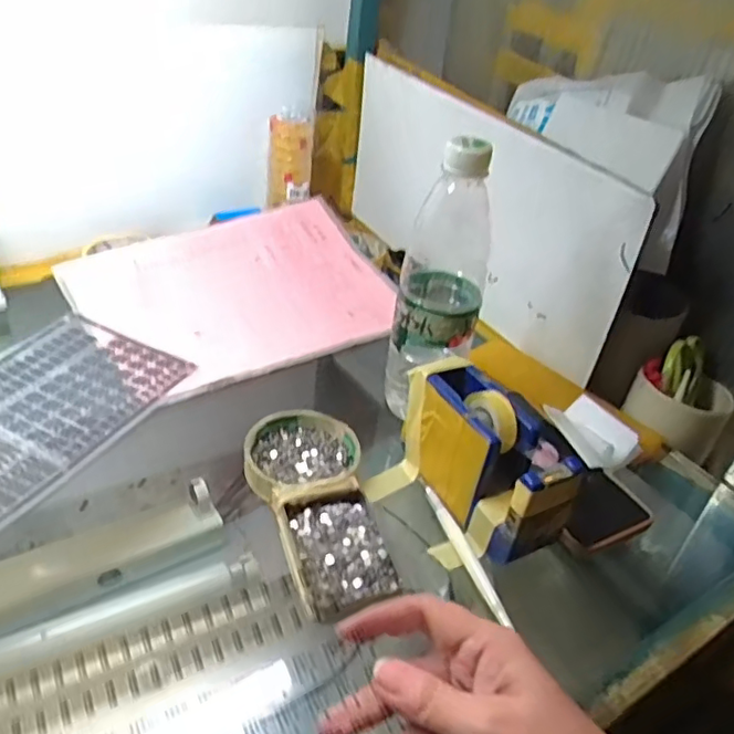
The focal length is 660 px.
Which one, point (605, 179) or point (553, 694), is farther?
point (605, 179)

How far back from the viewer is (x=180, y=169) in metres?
0.755

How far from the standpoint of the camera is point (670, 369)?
58.1 cm

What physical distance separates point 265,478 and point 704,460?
38.9cm

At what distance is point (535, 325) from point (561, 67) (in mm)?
319

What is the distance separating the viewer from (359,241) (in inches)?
32.69

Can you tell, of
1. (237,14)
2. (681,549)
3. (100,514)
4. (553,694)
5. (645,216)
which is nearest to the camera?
(553,694)

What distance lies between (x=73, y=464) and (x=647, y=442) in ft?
1.504

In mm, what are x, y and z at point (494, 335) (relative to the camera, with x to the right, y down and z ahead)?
(132, -33, 681)

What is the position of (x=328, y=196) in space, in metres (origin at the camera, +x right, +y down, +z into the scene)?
(-0.052, -0.234, 0.901)

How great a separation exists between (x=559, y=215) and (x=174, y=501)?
473 mm

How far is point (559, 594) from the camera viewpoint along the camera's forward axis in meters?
0.718

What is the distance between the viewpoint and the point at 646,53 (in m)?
0.648

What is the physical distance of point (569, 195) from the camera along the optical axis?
23.09 inches

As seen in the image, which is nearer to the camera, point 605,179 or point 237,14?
point 605,179

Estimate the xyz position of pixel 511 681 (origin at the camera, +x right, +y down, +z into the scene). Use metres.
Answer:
(0.064, 0.140, 0.293)

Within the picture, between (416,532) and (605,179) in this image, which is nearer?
(605,179)

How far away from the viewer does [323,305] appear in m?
0.707

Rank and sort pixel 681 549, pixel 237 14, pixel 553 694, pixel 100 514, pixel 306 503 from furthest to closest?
1. pixel 237 14
2. pixel 100 514
3. pixel 681 549
4. pixel 306 503
5. pixel 553 694

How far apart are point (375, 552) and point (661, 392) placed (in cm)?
32.0

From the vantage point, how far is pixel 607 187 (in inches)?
21.47

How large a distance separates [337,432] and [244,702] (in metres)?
0.196

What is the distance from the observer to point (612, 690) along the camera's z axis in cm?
38.1
